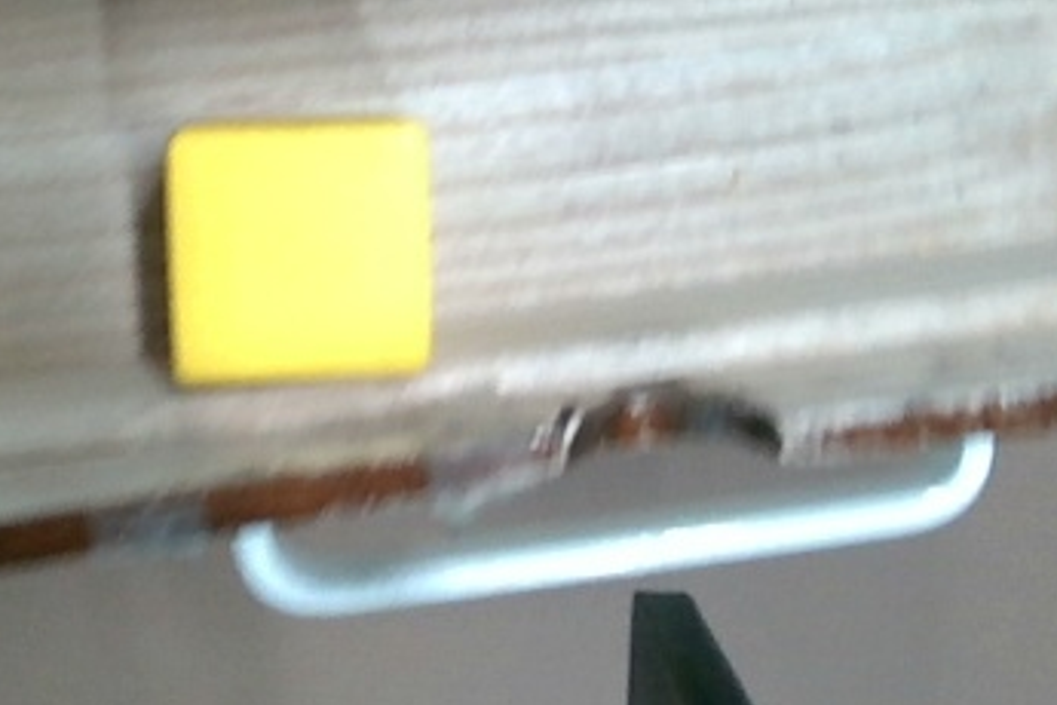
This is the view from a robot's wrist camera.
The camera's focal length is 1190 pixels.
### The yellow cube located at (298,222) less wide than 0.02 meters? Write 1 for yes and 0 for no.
0

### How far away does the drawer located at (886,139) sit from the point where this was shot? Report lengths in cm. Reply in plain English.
The distance between the lens and the drawer located at (886,139) is 27.9 centimeters.

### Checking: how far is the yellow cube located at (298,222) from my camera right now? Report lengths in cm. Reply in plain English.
The yellow cube located at (298,222) is at a depth of 22.5 centimeters.

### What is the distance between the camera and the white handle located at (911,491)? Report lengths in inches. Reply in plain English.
From the lens, the white handle located at (911,491) is about 10.6 inches away.

